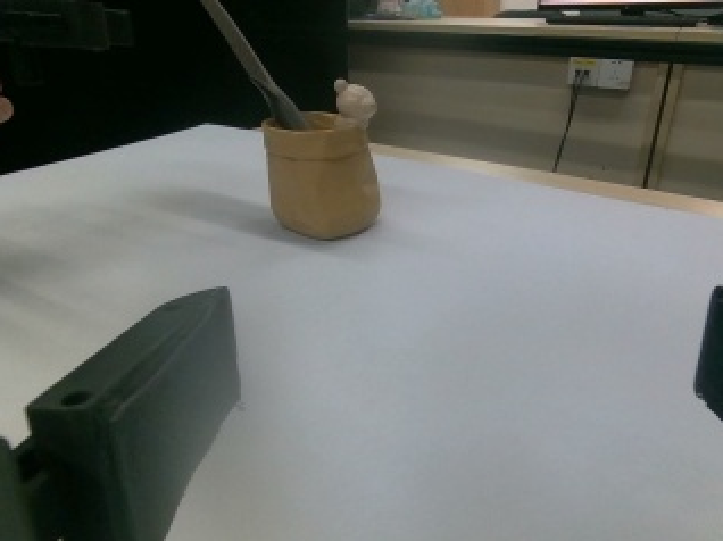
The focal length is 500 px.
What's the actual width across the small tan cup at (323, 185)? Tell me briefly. The physical width of the small tan cup at (323, 185) comes out to 7.8cm.
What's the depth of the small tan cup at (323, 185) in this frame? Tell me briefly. The camera is separated from the small tan cup at (323, 185) by 34.2cm.
